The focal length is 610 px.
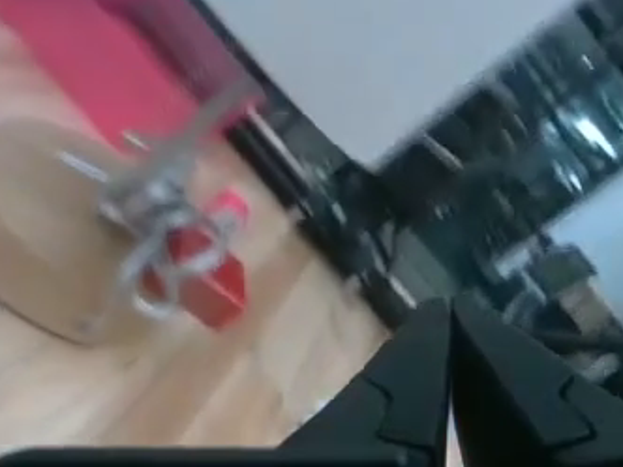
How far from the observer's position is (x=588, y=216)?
134.02 inches

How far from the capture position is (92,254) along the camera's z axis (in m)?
0.338

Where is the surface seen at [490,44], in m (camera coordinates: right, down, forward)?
(0.086, -0.091, 0.281)

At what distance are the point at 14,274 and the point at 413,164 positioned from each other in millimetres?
466

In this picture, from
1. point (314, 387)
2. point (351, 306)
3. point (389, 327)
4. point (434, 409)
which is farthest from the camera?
point (389, 327)

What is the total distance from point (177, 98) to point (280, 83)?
0.847 ft

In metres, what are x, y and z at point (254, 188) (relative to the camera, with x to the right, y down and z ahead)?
(-0.062, -0.051, 0.705)

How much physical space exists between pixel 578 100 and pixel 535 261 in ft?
3.416

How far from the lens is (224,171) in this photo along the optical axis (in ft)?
2.191

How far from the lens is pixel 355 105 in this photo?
0.905 feet

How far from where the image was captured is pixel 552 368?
0.073m

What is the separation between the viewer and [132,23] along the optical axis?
0.721 metres

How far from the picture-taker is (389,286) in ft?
2.557

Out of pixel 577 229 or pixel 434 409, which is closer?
pixel 434 409

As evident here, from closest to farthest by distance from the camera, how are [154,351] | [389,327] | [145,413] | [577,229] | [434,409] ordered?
[434,409] < [145,413] < [154,351] < [389,327] < [577,229]

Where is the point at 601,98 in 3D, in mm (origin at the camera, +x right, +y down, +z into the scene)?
(1613, -755, 3184)

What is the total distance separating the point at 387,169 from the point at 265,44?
1.543 feet

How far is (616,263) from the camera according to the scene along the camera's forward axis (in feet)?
11.248

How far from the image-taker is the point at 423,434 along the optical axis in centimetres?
6.0

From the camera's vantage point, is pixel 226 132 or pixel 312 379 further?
pixel 226 132

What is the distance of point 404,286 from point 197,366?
458mm

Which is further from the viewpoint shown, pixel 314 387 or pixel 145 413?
pixel 314 387

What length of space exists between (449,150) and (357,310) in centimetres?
21.6
